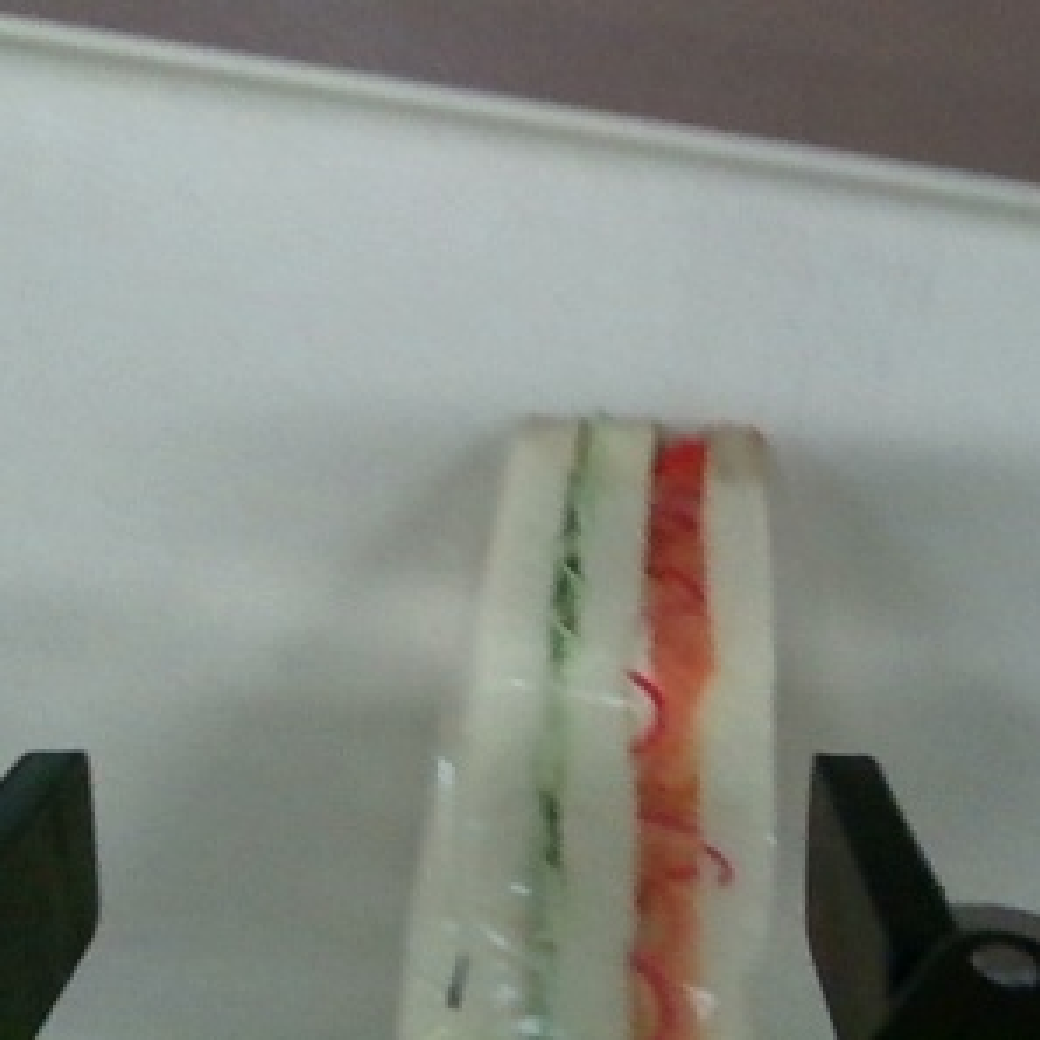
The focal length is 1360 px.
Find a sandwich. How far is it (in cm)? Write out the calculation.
Location: (607, 810)
Opposite edges: (431, 790), (776, 819)
Apparent size = √((776 − 431)² + (819 − 790)²) = 346 px
Real size ≈ 5.6 cm
Distance = focal length × real size / apparent size = 1360 × 5.6 / 346 = 22.0 cm
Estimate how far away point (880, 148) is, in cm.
26.1
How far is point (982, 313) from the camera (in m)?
0.264
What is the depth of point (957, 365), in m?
0.265
